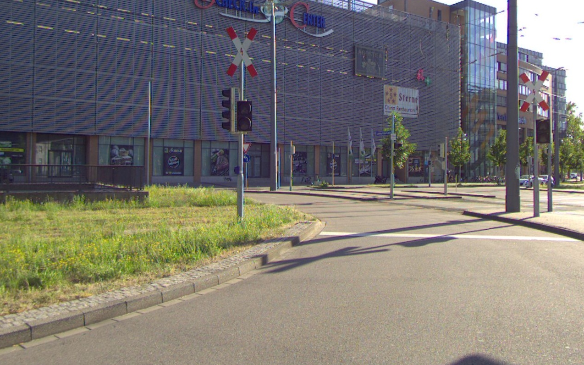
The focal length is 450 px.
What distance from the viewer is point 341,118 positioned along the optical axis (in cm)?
5854

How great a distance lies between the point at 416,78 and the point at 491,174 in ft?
68.8

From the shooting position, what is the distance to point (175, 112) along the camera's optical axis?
4621 cm

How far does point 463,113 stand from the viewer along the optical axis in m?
79.3

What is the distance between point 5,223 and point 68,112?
33.4m

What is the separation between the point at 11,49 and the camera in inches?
1471

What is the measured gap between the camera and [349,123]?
59.4 m

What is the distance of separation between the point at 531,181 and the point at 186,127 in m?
37.2

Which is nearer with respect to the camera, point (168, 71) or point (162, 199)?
point (162, 199)

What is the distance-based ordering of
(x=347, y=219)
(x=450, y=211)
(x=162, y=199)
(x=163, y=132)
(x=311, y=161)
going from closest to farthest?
(x=347, y=219)
(x=450, y=211)
(x=162, y=199)
(x=163, y=132)
(x=311, y=161)

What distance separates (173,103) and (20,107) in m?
14.0

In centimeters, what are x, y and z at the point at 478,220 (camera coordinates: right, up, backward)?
(546, -105, -1376)

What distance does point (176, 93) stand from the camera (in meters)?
45.8

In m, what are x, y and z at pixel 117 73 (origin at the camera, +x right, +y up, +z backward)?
(-16.94, 10.21, -42.31)

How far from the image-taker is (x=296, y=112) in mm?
54598

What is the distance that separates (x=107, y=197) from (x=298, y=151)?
3956 centimetres

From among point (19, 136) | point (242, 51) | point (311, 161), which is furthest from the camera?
point (311, 161)

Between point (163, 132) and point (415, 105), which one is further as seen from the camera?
point (415, 105)

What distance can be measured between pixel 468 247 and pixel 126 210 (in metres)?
10.8

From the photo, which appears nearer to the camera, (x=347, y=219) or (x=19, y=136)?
(x=347, y=219)

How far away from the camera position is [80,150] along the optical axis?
1702 inches

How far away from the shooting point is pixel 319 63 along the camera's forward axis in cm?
6339

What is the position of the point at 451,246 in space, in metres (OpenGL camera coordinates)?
(3.02, -1.15, -8.91)
